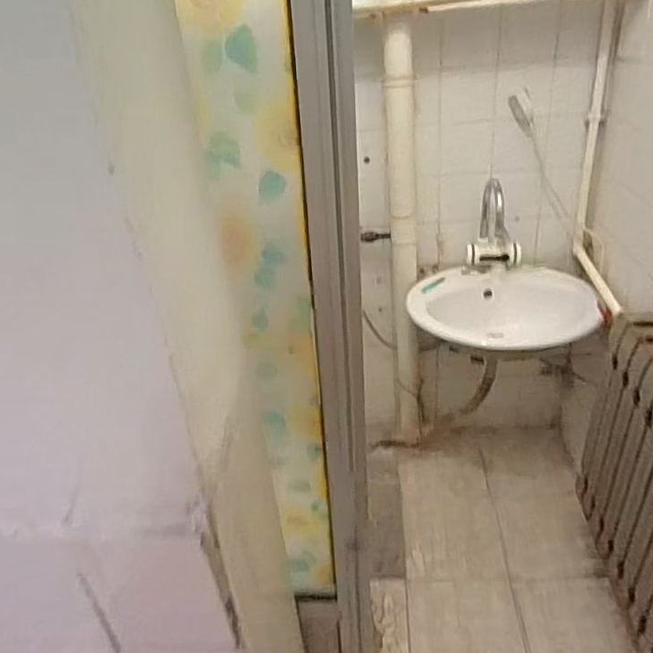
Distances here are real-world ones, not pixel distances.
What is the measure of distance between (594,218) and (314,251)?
1.508 m

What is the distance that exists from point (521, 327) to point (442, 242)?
1.273ft

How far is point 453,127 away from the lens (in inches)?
66.36

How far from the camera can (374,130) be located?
1642mm

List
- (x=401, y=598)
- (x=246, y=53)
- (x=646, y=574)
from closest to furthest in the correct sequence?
(x=246, y=53) < (x=646, y=574) < (x=401, y=598)

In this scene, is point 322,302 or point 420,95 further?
point 420,95

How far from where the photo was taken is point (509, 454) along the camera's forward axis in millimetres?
2248

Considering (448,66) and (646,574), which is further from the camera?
(448,66)

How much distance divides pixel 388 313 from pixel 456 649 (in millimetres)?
1062

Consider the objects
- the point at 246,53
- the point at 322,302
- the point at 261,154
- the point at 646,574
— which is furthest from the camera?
the point at 646,574

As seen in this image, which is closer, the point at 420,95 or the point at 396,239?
the point at 420,95

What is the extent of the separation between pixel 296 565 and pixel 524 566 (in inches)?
52.09

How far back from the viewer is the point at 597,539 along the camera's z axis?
5.048 feet

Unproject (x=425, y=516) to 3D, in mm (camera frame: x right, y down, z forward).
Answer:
(354, 674, 2037)

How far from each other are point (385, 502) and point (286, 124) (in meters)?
1.871

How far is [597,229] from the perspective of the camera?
1.717 meters

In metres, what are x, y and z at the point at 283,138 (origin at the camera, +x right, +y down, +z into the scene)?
(-0.036, -0.159, 0.463)

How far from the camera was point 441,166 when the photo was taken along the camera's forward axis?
1.757 meters

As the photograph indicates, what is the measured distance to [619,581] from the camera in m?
1.414

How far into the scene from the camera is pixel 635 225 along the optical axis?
4.786 feet

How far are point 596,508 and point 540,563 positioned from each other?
0.385 metres

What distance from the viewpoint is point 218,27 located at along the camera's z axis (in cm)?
42.5

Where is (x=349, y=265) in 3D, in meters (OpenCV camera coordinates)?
(0.021, -0.057, 0.508)
